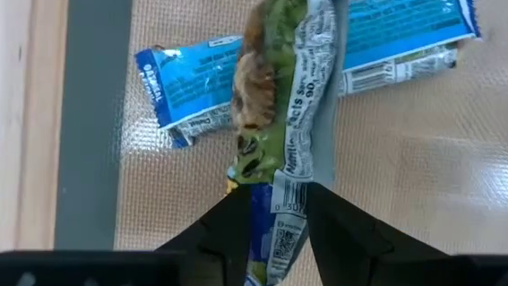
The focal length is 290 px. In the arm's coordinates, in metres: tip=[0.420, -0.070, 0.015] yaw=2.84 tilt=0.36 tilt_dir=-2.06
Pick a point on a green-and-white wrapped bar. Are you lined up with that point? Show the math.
Green-and-white wrapped bar: at (283, 135)
Spot straight below the gripper: (280, 198)
Error right in the picture ~ -0.001 m
Error up in the picture ~ 0.024 m
Picture right, in the arm's axes = (cos(yaw), sin(yaw)) = (cos(2.84), sin(2.84)) = (-0.955, 0.297)
Picture up, in the arm's axes = (-sin(yaw), cos(yaw)) = (-0.297, -0.955)
Move = error right * picture right + error up * picture up = -0.001 * (-0.955, 0.297) + 0.024 * (-0.297, -0.955) = (-0.006, -0.023) m
Target = tip + move = (0.420, -0.070) + (-0.006, -0.023) = (0.414, -0.093) m
Length of the move = sqrt((-0.006)**2 + (-0.023)**2) = 0.024 m
Lined up (within 0.02 m)? 0.024 >= 0.02, so no
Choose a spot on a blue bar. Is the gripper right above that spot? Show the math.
Blue bar: at (391, 32)
Spot straight below the gripper: (280, 198)
Error right in the picture ~ 0.042 m
Error up in the picture ~ 0.063 m
Picture right, in the arm's axes = (cos(yaw), sin(yaw)) = (cos(2.84), sin(2.84)) = (-0.955, 0.297)
Picture up, in the arm's axes = (-sin(yaw), cos(yaw)) = (-0.297, -0.955)
Move = error right * picture right + error up * picture up = 0.042 * (-0.955, 0.297) + 0.063 * (-0.297, -0.955) = (-0.059, -0.048) m
Target = tip + move = (0.420, -0.070) + (-0.059, -0.048) = (0.361, -0.118) m
Length of the move = sqrt((-0.059)**2 + (-0.048)**2) = 0.076 m
Lined up (within 0.02 m)? 0.076 >= 0.02, so no
